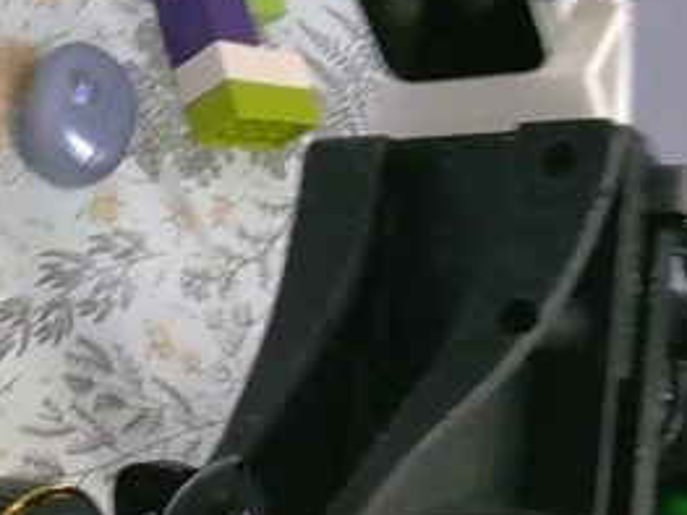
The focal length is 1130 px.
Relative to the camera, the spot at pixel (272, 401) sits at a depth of 21.0 centimeters.
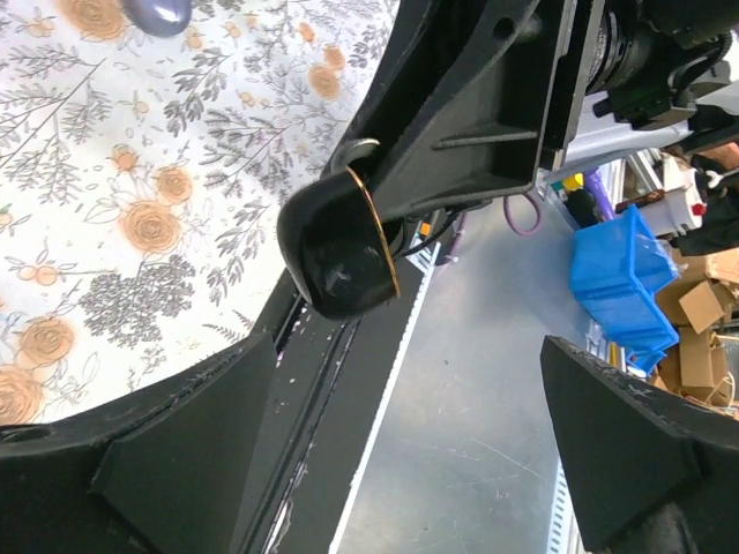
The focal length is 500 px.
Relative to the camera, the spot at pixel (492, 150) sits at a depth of 19.9 centimeters.
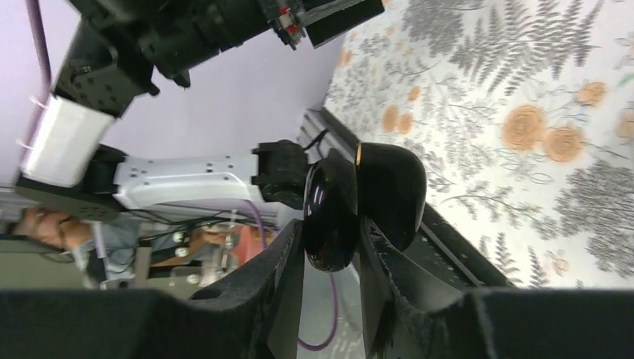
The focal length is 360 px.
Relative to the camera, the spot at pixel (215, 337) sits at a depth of 4.8 centimeters.
